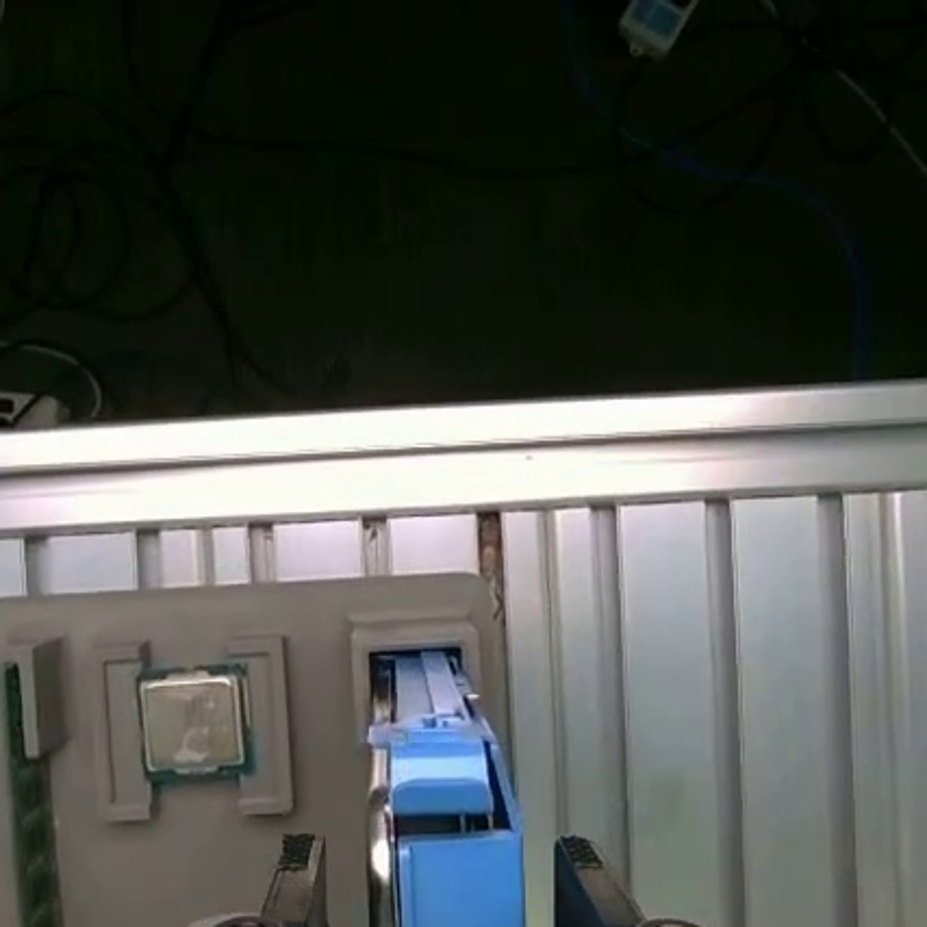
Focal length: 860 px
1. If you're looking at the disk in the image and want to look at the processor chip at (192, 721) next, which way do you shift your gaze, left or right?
Left
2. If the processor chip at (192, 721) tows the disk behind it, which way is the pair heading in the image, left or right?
Left
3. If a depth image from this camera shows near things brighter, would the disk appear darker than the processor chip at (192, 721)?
No
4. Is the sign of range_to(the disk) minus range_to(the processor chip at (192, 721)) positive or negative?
Negative
